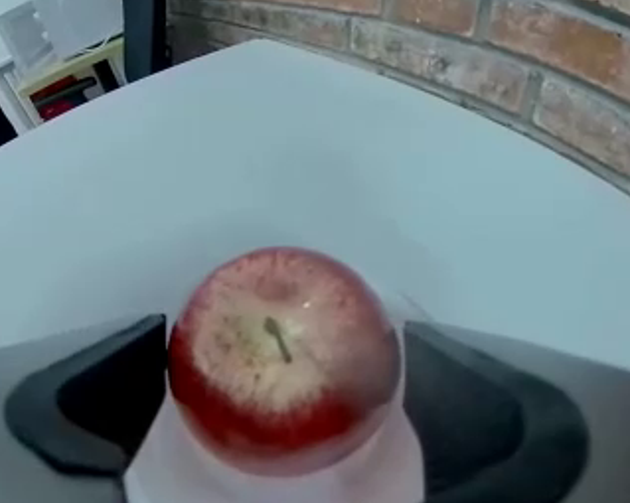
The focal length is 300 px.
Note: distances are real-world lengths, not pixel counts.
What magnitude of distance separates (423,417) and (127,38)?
1.067 m

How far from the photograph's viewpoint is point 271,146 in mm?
268

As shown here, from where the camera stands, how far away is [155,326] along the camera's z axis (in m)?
0.083

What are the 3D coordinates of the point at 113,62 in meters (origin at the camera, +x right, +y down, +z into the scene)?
(-0.807, -0.724, 0.867)

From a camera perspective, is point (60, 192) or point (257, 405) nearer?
point (257, 405)

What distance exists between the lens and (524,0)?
167 millimetres

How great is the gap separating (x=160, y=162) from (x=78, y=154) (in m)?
0.135

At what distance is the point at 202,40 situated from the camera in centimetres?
68.8

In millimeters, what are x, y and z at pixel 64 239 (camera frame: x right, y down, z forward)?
(-216, 0, 210)

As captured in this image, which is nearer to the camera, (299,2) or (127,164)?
(127,164)

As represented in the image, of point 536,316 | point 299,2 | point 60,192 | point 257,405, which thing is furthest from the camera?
point 299,2

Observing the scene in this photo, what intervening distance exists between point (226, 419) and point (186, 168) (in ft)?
0.781

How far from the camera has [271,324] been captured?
0.081 m

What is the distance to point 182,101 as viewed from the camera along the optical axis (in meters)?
0.336

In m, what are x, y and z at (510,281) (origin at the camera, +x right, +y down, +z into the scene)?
(0.126, 0.023, 0.181)

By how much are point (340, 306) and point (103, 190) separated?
0.272 m

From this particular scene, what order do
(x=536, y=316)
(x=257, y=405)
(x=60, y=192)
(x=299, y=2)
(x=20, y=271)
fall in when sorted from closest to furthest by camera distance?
(x=257, y=405) < (x=536, y=316) < (x=20, y=271) < (x=60, y=192) < (x=299, y=2)

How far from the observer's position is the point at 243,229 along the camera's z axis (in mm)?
214

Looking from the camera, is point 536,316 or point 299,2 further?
point 299,2

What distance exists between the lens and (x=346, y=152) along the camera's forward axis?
25.9 centimetres

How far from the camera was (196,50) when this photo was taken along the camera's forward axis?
762 millimetres
